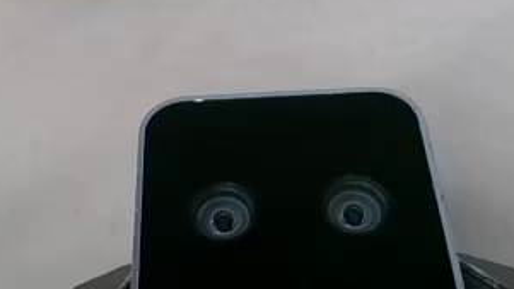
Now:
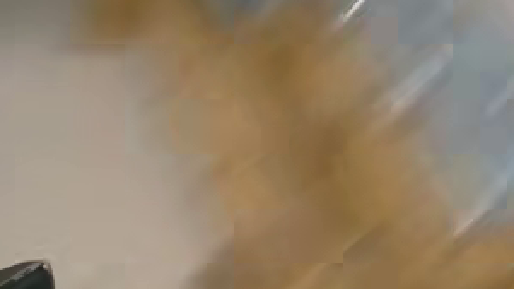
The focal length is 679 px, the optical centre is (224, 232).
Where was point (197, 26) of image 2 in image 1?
out of view
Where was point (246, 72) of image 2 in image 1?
out of view
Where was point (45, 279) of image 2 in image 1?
on the gripper
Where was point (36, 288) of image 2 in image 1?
on the gripper
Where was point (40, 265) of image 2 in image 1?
on the gripper
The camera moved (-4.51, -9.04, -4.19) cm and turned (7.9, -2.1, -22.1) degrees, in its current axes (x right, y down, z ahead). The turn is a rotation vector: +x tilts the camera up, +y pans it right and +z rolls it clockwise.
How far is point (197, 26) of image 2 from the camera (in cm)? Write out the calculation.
In image 1: out of view, so can't triangulate
Depth by eye ≈ 23.4 cm
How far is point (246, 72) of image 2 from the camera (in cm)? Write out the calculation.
In image 1: out of view, so can't triangulate
Depth by eye ≈ 22.4 cm
